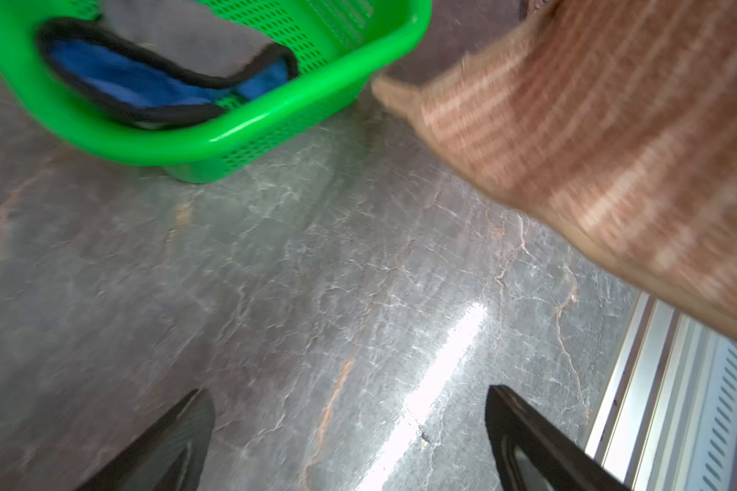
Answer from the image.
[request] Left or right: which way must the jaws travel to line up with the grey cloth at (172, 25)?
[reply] Left
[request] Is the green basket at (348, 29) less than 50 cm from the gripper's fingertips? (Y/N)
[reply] Y
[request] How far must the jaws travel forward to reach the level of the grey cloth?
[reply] 15.7 cm
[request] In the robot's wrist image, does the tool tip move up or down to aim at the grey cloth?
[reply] Up
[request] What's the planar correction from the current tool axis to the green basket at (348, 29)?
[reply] Left: 0.2 cm, then up: 13.3 cm
